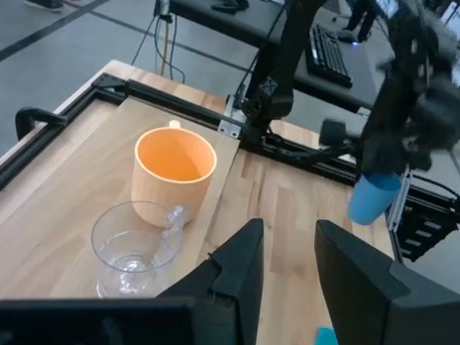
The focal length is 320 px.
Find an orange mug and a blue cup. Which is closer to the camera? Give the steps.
Orange mug: at (175, 155), depth ≈ 37.5 cm
Blue cup: at (376, 189), depth ≈ 50.5 cm
Depths: 37.5 < 50.5
Answer: orange mug
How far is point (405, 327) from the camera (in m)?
0.053
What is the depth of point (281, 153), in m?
0.766
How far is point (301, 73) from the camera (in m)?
1.008
